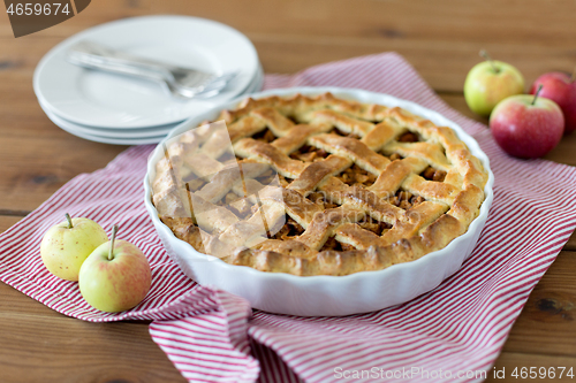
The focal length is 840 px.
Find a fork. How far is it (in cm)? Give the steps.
Location: (149, 70)
Opposite edges: (68, 51), (222, 87)
Span in pixels = √((222 − 68)² + (87 − 51)²) = 158 px
Actual span ≈ 16.2 cm
Distance from the camera = focal length × actual span / span in pixels = 840 × 16.2 / 158 = 86.1 cm
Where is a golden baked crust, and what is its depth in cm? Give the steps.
Location: (320, 188)
Opposite edges: (152, 188), (484, 185)
Span in pixels = √((484 − 152)² + (188 − 185)²) = 332 px
Actual span ≈ 26.5 cm
Distance from the camera = focal length × actual span / span in pixels = 840 × 26.5 / 332 = 67.0 cm
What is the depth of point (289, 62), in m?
0.96
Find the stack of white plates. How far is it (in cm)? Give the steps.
Location: (139, 97)
Opposite edges: (40, 104), (255, 51)
Span in pixels = √((255 − 40)² + (104 − 51)²) = 221 px
Actual span ≈ 22.2 cm
Distance from the camera = focal length × actual span / span in pixels = 840 × 22.2 / 221 = 84.4 cm
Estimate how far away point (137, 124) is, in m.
0.78
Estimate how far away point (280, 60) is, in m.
0.97
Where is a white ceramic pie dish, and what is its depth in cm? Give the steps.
Location: (324, 288)
Opposite edges: (165, 243), (476, 239)
Span in pixels = √((476 − 165)² + (243 − 239)²) = 311 px
Actual span ≈ 22.3 cm
Distance from the camera = focal length × actual span / span in pixels = 840 × 22.3 / 311 = 60.2 cm
